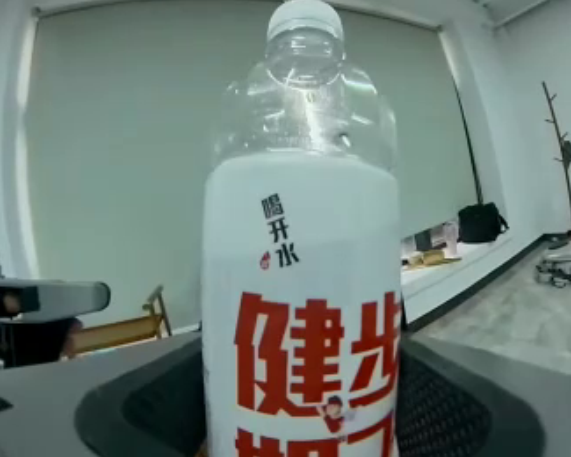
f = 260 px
Between the point at column 201, row 166 and the point at column 452, row 109, the lens is nearest to the point at column 201, row 166.
Between the point at column 148, row 92 and the point at column 447, row 83, the one that comes first in depth is the point at column 148, row 92.
The point at column 433, row 173 is at a depth of 202 cm.
